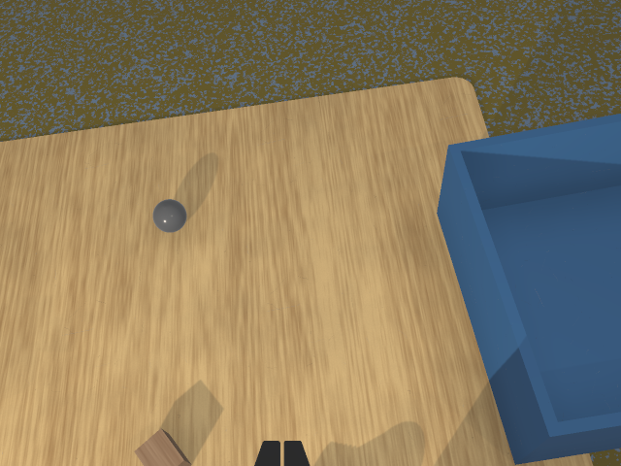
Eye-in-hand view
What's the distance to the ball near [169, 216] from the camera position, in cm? 44.5
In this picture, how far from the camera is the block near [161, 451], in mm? 364
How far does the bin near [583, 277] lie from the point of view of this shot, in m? 0.412
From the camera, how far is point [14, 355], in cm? 42.5
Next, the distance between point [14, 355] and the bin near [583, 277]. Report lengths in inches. 16.1
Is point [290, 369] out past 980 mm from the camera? Nope.
